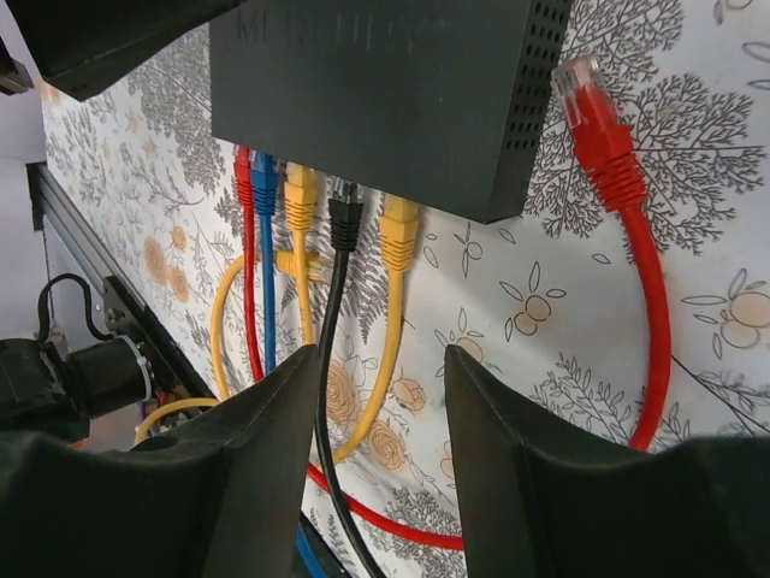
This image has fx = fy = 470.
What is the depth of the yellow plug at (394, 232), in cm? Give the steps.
Real size ≈ 1.3 cm
Edge pixels: (382, 231), (415, 236)
Apparent size = √((415 - 382)² + (236 - 231)²) = 33 px
Distance = focal length · real size / apparent size = 470 · 1.3 / 33 = 18.5 cm
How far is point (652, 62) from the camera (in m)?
0.13
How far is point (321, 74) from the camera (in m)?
0.17
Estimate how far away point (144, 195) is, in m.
0.37
